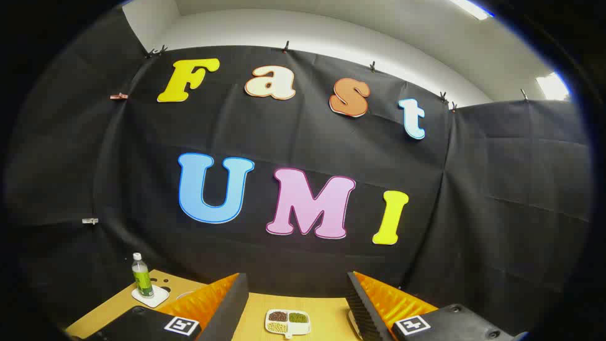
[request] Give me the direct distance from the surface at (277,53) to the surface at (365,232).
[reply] That's roughly 110.2 cm.
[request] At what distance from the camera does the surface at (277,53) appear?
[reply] The depth is 88.6 cm.
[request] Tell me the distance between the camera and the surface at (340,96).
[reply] Roughly 90.1 cm.
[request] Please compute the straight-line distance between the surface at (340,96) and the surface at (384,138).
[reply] They're about 30.6 cm apart.
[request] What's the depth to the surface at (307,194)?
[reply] The depth is 83.0 cm.
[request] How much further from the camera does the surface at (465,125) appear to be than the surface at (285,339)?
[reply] Approximately 50.5 cm.
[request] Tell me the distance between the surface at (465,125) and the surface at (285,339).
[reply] That's roughly 149.3 cm.
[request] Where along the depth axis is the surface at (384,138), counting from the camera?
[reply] Close to 91.3 cm.
